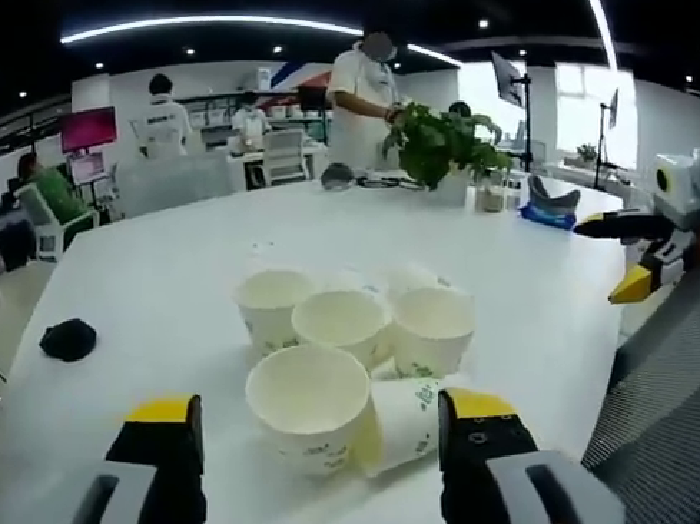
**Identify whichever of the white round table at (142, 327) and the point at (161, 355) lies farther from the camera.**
The white round table at (142, 327).

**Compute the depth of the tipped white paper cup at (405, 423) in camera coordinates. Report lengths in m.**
0.168m.

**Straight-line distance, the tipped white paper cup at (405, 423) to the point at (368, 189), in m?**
1.012m.

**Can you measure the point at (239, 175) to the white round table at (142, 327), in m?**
2.761m.

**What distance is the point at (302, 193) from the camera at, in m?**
1.073m.

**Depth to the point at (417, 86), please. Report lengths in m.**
5.929m.

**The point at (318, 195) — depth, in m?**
1.044m.

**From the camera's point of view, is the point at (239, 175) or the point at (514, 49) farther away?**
The point at (514, 49).

